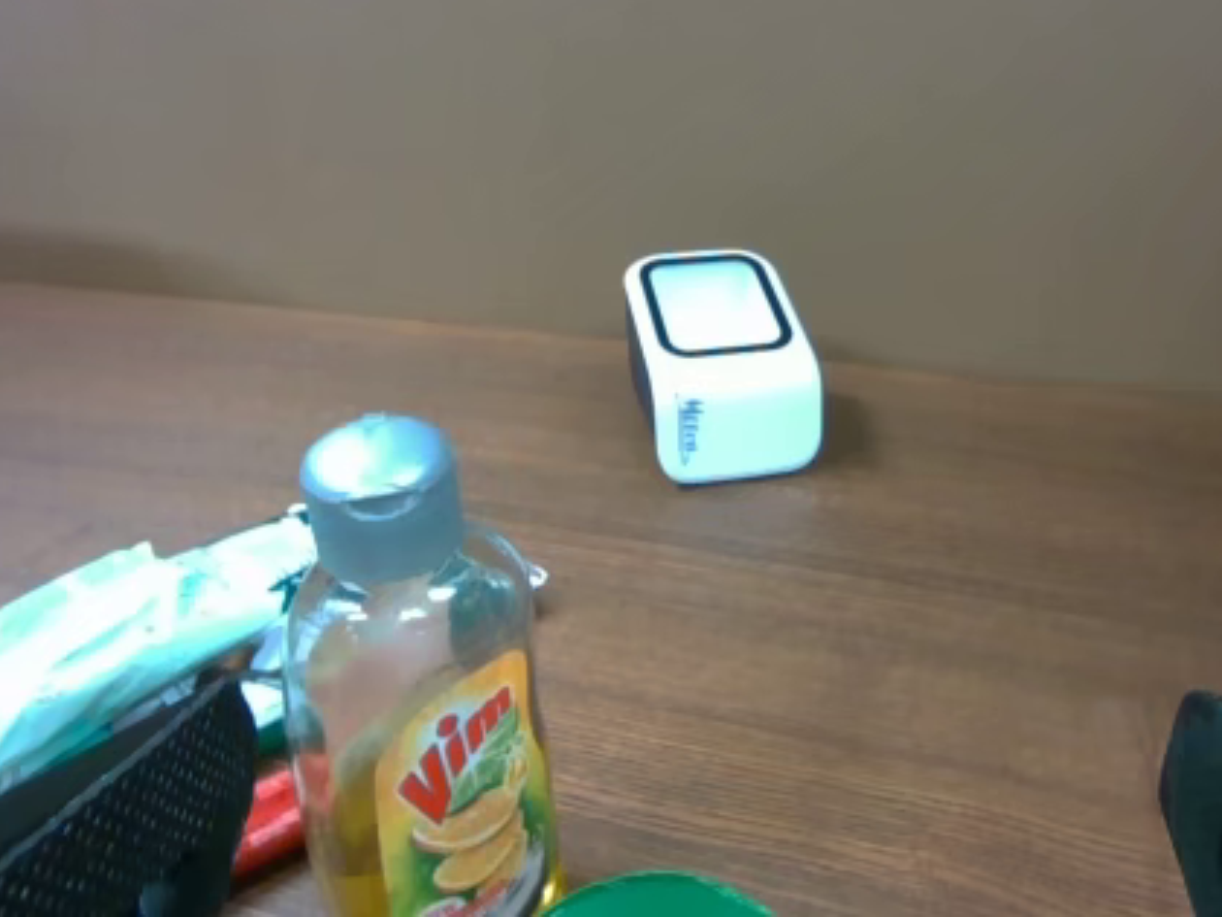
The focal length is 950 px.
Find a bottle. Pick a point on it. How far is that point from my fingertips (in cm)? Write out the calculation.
Where the fingertips would meet: at (707, 737), depth ~ 9.5 cm
Bottle: at (411, 700), depth ~ 20.0 cm
Ahead = object depth - fingertip depth = 20.0 - 9.5 = 10.5 cm
Right of the fingertips ~ -6.3 cm
Down from the fingertips ~ 3.1 cm
Distance = sqrt(ahead**2 + right**2 + down**2) = sqrt(10.5**2 + (-6.3)**2 + 3.1**2) = 12.6 cm
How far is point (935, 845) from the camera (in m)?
0.298
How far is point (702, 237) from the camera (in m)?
0.624
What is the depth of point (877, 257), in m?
0.602
